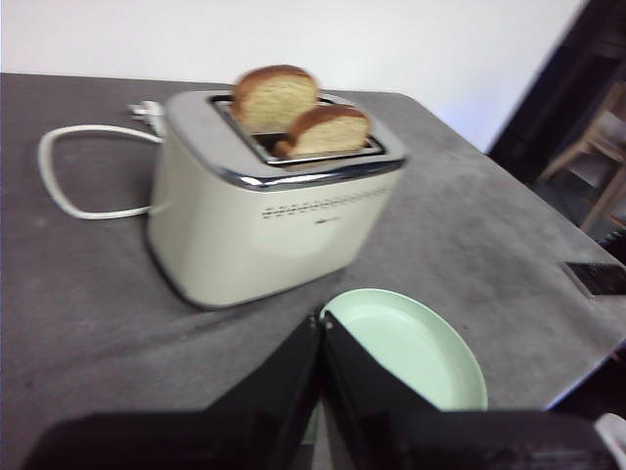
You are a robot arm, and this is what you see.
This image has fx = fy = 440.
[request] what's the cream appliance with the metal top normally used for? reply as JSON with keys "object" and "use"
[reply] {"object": "toaster", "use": "toasting bread"}
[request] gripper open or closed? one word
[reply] Closed
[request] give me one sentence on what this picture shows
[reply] A cream toaster with two pieces of bread sticking out of its slots sits on a dark grey surface, with a pale green plate in front of it and dark gripper fingers at the bottom.
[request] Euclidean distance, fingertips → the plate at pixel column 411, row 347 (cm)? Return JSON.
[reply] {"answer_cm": 41.6}
